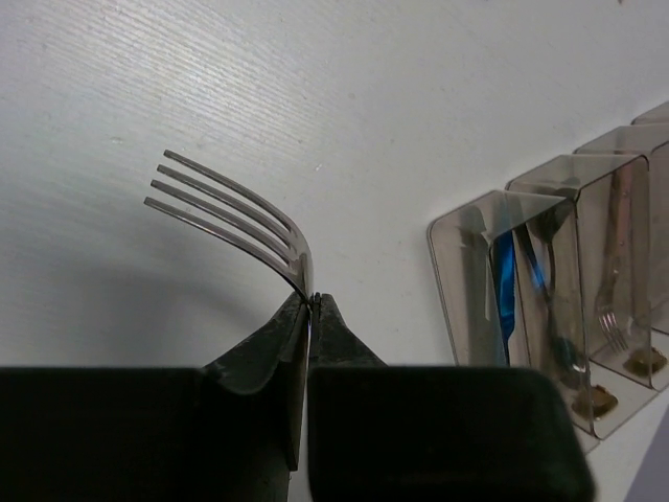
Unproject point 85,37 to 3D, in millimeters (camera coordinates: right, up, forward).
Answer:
(-113, 102, 190)

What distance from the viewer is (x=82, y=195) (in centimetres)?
20.5

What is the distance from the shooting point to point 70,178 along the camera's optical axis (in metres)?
0.201

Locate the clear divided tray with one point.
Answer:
[491,209]

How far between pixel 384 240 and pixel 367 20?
0.451 ft

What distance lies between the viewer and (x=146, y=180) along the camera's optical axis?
8.48 inches

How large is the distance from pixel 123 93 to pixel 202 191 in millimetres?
61

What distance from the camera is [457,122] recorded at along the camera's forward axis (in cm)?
28.8

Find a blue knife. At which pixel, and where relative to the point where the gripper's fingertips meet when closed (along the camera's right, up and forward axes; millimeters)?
(505, 288), offset (153, -11, 189)

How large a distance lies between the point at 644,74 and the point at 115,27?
416mm

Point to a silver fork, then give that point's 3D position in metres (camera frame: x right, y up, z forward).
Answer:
[225, 214], at (-0.058, 0.023, 0.235)

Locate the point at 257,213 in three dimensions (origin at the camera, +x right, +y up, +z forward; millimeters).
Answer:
(-40, 24, 241)

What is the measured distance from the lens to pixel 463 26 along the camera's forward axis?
0.891 ft

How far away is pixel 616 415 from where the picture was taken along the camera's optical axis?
1.190ft

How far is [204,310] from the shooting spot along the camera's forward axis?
0.244 meters

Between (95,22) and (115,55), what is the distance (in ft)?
0.051

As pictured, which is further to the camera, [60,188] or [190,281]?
[190,281]

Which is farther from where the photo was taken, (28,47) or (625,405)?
(625,405)

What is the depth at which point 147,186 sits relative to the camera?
0.217 metres

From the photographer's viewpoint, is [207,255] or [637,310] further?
[637,310]
